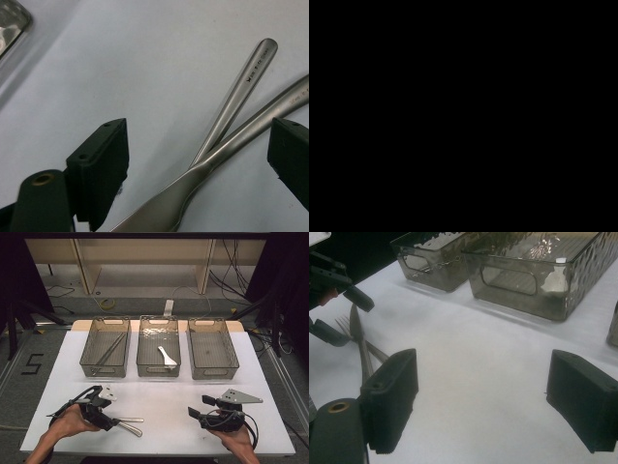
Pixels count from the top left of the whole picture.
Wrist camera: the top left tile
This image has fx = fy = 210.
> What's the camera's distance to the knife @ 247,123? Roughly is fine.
Approximately 14 cm
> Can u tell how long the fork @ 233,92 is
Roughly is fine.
Approximately 11 cm
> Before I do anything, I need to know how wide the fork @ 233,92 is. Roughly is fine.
Approximately 1 cm
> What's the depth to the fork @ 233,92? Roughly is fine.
Approximately 15 cm
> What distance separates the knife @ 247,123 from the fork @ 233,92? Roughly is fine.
Approximately 2 cm
